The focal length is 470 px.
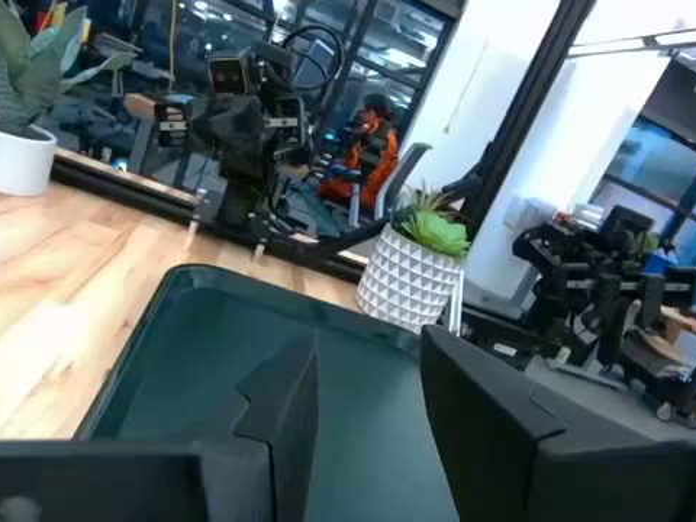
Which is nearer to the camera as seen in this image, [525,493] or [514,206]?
[525,493]

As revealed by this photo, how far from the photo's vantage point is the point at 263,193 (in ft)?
2.40

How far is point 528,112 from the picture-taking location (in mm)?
779

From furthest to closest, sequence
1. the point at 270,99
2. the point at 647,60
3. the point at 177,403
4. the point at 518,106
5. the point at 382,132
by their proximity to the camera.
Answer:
the point at 647,60, the point at 382,132, the point at 518,106, the point at 270,99, the point at 177,403

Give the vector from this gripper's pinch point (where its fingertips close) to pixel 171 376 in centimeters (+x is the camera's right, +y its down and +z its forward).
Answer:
(-15.4, 7.7, 27.7)

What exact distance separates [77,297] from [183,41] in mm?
4976

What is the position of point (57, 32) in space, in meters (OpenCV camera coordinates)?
(-0.360, -0.282, 0.560)

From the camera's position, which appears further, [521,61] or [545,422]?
[521,61]

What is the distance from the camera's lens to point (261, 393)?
0.07 meters

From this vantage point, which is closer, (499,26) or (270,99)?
(270,99)

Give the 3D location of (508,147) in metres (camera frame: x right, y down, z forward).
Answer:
(0.264, -0.188, 0.792)

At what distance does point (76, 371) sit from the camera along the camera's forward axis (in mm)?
347

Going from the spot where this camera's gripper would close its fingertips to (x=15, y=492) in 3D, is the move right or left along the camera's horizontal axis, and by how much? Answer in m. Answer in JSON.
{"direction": "left", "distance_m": 0.031}

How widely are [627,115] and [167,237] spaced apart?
4774mm

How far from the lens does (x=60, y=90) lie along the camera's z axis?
0.57 m

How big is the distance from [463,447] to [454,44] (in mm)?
4982

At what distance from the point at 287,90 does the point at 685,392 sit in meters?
4.57

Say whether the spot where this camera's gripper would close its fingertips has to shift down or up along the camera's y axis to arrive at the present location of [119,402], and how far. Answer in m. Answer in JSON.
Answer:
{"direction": "down", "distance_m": 0.082}

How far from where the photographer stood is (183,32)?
462.4 centimetres

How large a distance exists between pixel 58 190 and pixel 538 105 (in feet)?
2.47

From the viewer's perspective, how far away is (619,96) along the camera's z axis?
4.32 metres

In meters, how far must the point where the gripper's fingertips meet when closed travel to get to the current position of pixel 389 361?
0.49

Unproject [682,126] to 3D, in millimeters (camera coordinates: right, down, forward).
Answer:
(3091, -1243, 4486)

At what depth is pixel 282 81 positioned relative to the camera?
604mm

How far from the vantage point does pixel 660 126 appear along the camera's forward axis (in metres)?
4.50

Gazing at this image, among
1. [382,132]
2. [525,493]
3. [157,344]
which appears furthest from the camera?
[382,132]

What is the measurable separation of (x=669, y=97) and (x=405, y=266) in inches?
195.49
